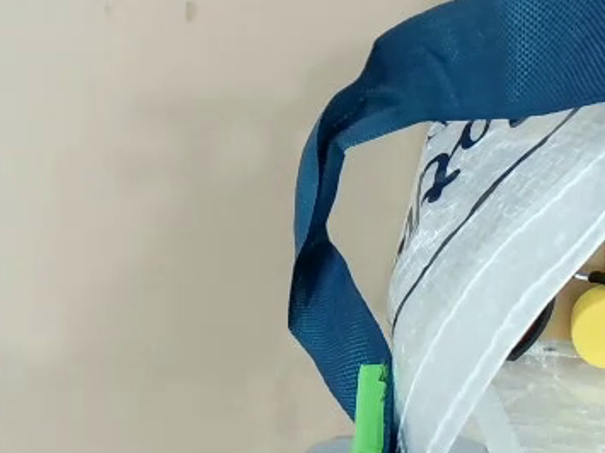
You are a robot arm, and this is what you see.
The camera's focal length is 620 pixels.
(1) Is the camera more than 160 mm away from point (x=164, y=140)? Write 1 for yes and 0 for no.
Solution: 1
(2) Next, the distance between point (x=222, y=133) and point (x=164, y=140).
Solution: 37 mm
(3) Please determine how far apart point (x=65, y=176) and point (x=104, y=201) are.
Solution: 32 mm
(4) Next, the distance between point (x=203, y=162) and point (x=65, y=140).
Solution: 93 mm
